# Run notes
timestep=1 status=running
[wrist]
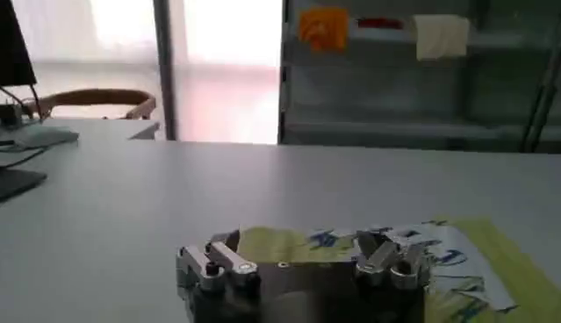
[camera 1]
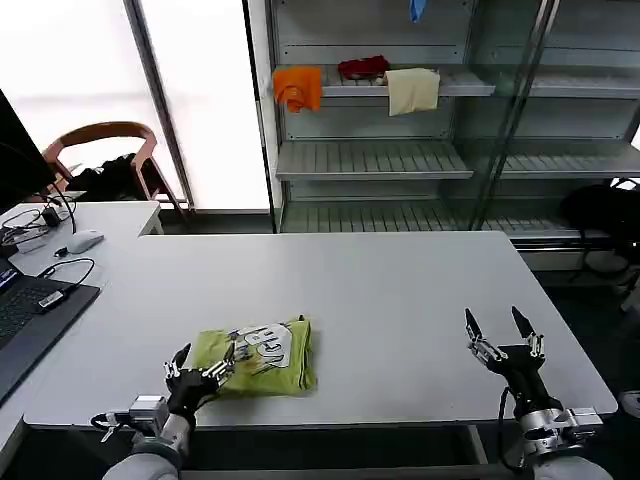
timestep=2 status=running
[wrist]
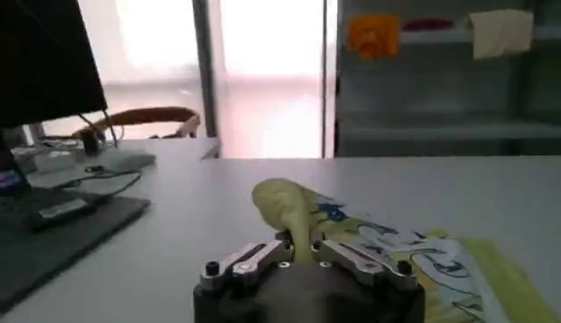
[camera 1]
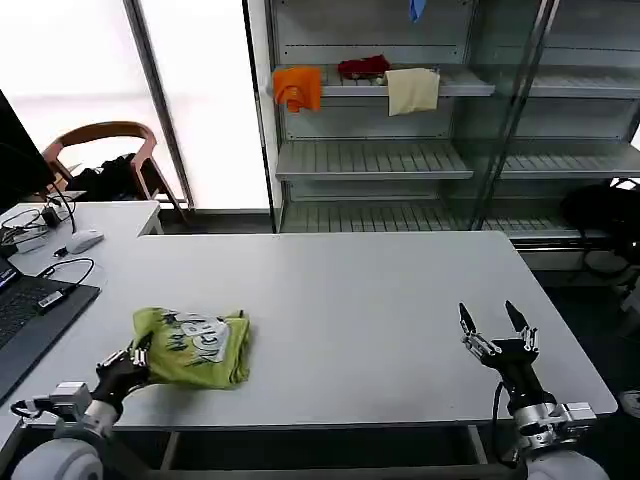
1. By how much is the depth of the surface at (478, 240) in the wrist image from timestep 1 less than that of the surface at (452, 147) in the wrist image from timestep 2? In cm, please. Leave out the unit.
115.5
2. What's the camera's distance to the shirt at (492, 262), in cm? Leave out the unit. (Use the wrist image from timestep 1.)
29.0
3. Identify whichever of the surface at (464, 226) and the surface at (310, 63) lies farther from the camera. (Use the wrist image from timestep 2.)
surface at (310, 63)
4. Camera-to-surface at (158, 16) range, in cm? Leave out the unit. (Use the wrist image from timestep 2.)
166.6
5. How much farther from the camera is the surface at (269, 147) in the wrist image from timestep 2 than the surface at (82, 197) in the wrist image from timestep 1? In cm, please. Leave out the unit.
142.3
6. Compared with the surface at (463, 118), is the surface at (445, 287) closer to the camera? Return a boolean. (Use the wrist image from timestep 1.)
True
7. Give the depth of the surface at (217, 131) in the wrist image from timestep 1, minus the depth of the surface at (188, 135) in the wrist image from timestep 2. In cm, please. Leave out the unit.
28.7
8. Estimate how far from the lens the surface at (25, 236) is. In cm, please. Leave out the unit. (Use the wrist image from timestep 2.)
35.6
